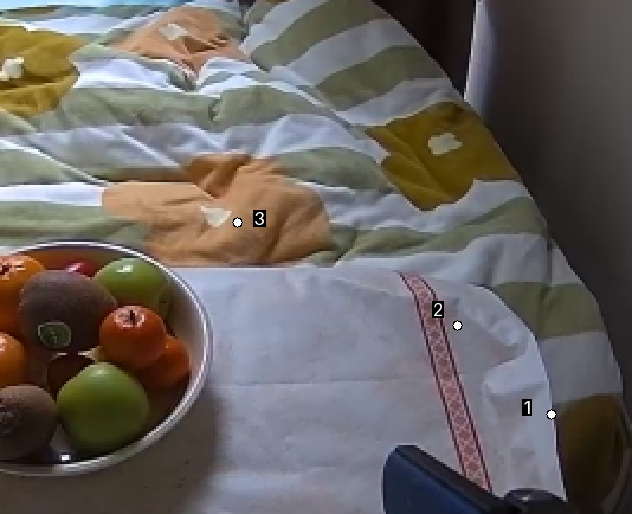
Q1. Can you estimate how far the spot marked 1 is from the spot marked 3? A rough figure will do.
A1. 520 mm

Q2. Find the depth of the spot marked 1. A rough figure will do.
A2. 418 mm

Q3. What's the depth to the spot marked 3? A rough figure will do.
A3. 854 mm

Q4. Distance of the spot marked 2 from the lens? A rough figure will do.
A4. 519 mm

